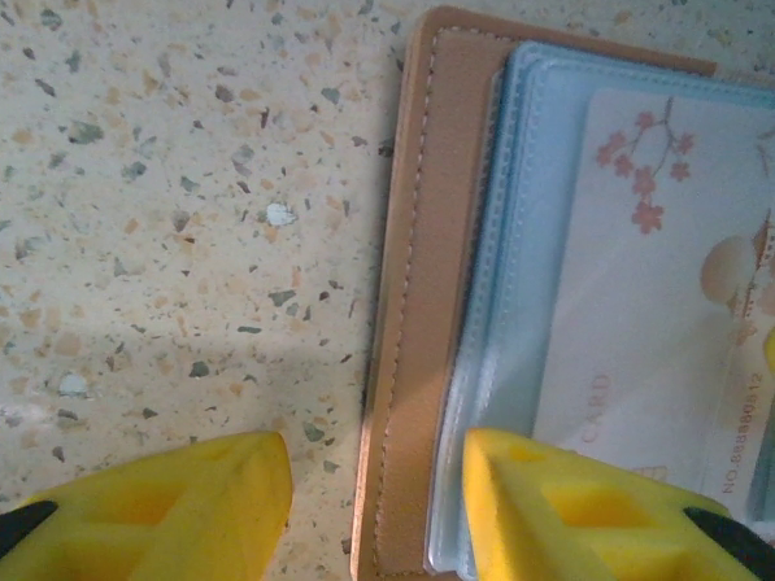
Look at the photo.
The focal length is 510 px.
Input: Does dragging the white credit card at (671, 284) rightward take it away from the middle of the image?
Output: Yes.
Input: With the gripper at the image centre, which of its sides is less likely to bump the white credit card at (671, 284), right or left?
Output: Left.
